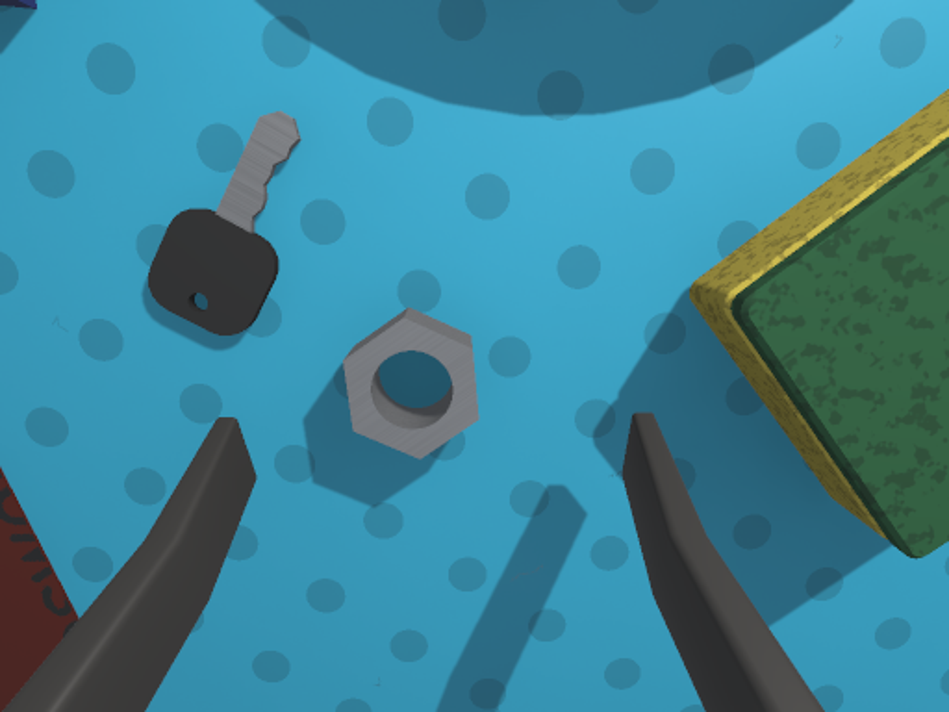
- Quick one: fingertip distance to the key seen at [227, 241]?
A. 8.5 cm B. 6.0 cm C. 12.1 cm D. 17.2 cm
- B.
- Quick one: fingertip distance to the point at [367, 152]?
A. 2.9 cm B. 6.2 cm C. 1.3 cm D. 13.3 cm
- B.
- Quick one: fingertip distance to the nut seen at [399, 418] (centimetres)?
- 1.0 cm
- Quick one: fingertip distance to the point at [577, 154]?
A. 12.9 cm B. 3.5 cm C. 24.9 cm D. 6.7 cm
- D.
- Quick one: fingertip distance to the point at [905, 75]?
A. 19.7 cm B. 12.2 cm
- B.
